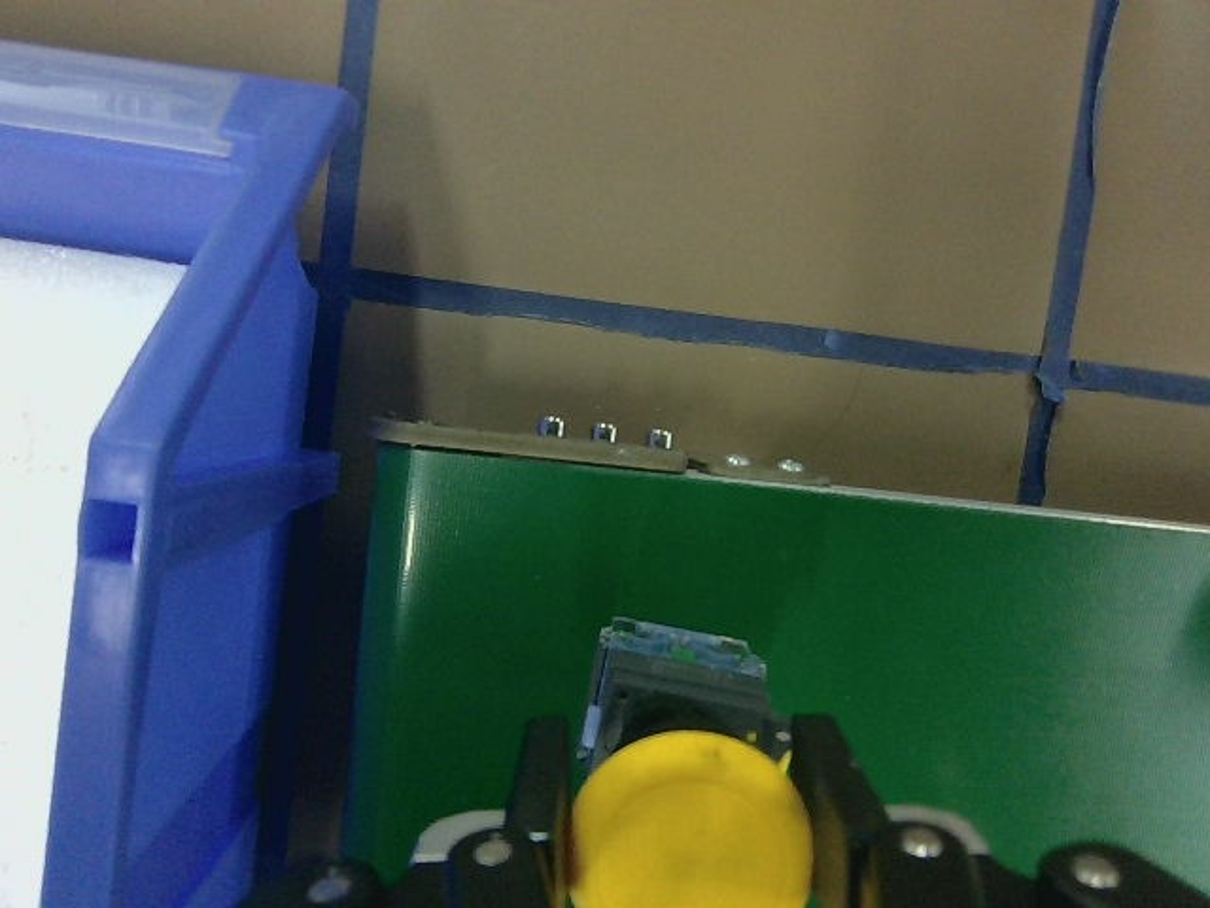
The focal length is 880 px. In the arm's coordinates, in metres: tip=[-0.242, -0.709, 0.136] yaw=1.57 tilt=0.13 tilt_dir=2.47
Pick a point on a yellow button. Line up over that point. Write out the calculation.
Yellow button: pixel (687, 821)
Where the gripper would land: (678, 771)
Offset right in the image ≈ -0.002 m
Offset up in the image ≈ 0.001 m
Image right, in the arm's axes = (cos(yaw), sin(yaw)) = (cos(1.57), sin(1.57)) = (0.001, 1.000)
Image up, in the arm's axes = (-sin(yaw), cos(yaw)) = (-1.000, 0.001)
Move = offset right × image right + offset up × image up = -0.002 × (0.001, 1.000) + 0.001 × (-1.000, 0.001) = (-0.001, -0.002) m
Target = tip + move = (-0.242, -0.709) + (-0.001, -0.002) = (-0.243, -0.711) m
Distance to move = √((-0.001)² + (-0.002)²) = 0.002 m
Lined up before moving (within 0.02 m)? 0.002 < 0.02, so yes
